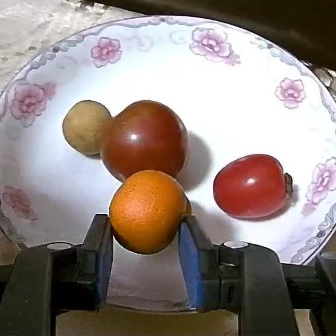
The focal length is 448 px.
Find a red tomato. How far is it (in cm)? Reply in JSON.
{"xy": [251, 186], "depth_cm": 19.6}
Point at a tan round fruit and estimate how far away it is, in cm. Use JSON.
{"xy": [87, 128], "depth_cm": 22.6}
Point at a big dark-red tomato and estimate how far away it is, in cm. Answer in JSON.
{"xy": [144, 138], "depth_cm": 20.2}
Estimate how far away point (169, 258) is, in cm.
19.6
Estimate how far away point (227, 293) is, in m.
0.097
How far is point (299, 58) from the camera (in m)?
0.296
